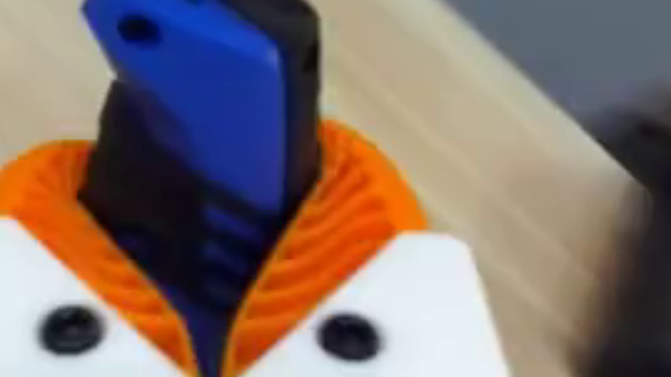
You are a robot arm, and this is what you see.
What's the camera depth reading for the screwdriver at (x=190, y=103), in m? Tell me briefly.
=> Somewhere near 0.162 m.
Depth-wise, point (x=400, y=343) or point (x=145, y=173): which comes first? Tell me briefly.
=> point (x=400, y=343)
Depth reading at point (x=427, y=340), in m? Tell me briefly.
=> Depth: 0.145 m.
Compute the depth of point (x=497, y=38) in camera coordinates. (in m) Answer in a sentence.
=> Its depth is about 1.542 m.
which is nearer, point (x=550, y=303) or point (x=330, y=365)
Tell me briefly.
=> point (x=330, y=365)
